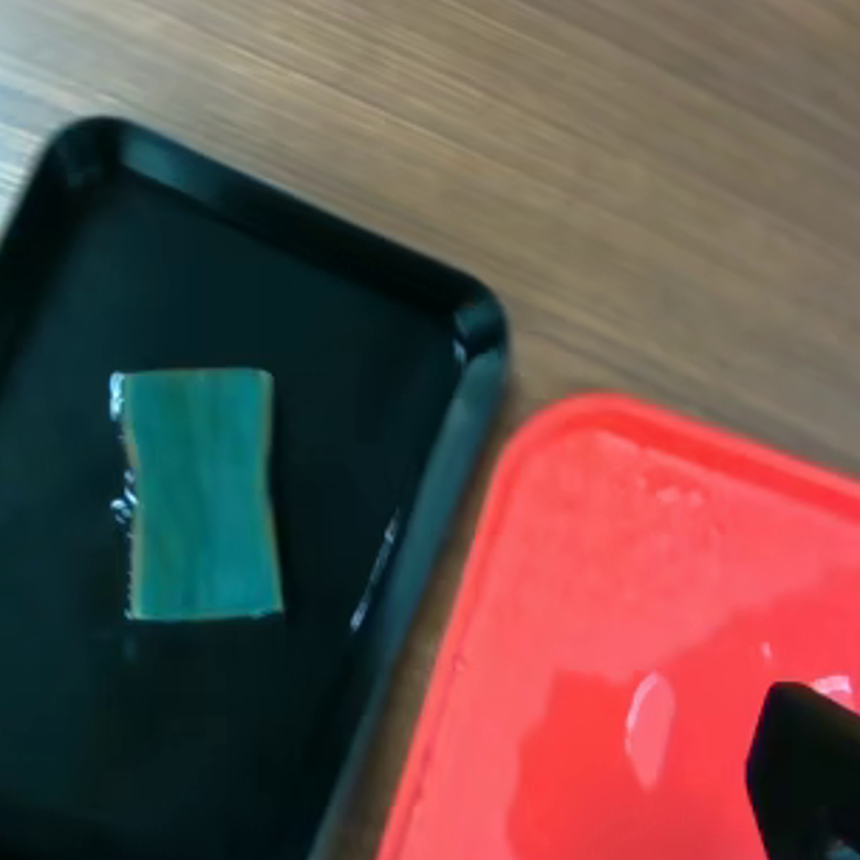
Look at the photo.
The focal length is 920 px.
object length the green sponge:
9 cm
the green sponge grip opening:
5 cm
viewer distance to the green sponge:
34 cm
